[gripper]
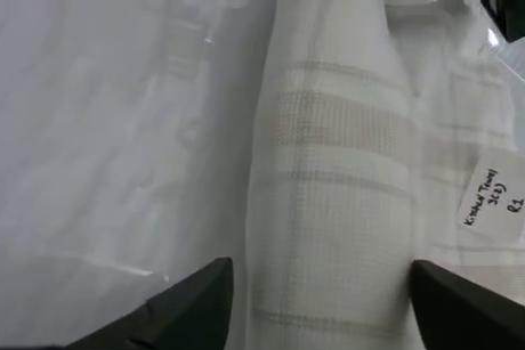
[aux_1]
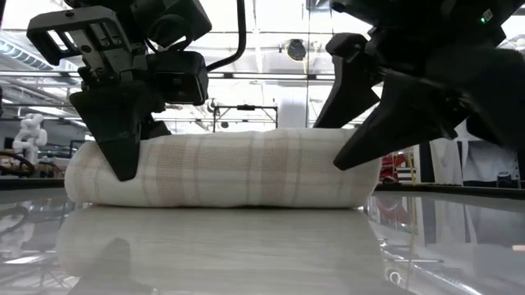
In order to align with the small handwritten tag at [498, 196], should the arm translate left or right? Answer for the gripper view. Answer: right
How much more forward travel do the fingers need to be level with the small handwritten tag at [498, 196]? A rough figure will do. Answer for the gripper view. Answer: roughly 99 mm
